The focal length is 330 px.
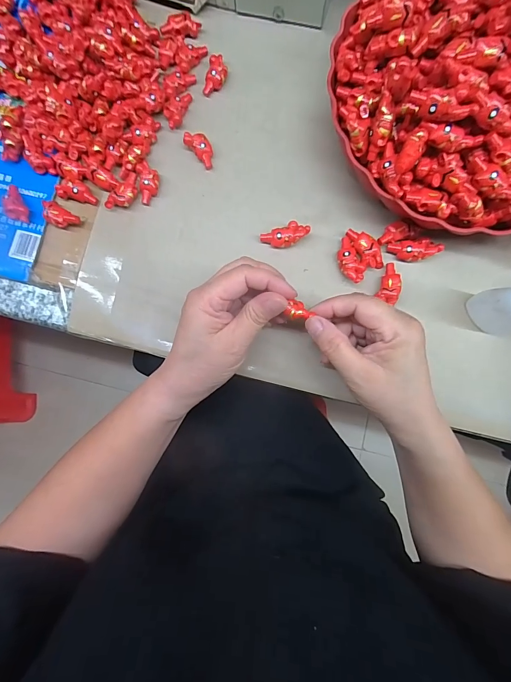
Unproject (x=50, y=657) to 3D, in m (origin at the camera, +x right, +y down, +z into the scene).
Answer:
(-0.110, 0.170, 0.178)

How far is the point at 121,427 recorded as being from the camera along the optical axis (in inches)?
10.25

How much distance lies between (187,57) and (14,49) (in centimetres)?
16.1

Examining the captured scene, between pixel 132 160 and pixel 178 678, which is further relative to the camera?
pixel 132 160

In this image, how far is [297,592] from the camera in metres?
0.19

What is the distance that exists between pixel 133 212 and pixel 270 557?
30.1cm

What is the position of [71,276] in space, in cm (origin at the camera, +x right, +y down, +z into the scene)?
(-16.9, -6.0, 30.3)

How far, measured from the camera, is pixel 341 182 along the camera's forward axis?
0.988 ft

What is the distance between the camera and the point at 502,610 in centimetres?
22.8

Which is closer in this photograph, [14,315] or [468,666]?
[468,666]

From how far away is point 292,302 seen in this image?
0.789ft

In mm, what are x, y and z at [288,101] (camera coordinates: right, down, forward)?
(31, -226, 311)

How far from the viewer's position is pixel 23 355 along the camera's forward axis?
1.01m

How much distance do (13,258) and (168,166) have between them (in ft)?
0.54

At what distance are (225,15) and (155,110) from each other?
0.13 m

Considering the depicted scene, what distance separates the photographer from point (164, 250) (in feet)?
0.99

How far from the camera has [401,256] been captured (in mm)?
285

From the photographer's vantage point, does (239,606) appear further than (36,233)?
No

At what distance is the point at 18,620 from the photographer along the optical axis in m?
0.20

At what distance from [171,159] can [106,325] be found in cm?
16.8

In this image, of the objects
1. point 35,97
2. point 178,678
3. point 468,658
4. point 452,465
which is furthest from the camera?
point 35,97

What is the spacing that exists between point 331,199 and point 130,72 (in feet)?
0.69

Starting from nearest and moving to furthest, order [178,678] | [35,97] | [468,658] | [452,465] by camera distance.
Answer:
1. [178,678]
2. [468,658]
3. [452,465]
4. [35,97]
